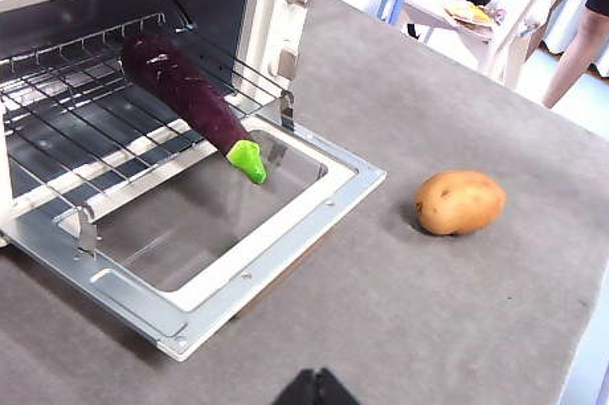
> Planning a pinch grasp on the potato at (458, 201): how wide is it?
roughly 6.0 centimetres
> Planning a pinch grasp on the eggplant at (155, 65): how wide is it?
roughly 3.3 centimetres
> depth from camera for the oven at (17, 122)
roughly 51.8 centimetres
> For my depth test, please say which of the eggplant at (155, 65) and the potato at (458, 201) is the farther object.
the potato
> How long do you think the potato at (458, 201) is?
roughly 8.9 centimetres
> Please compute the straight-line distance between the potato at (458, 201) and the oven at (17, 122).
roughly 39.7 centimetres
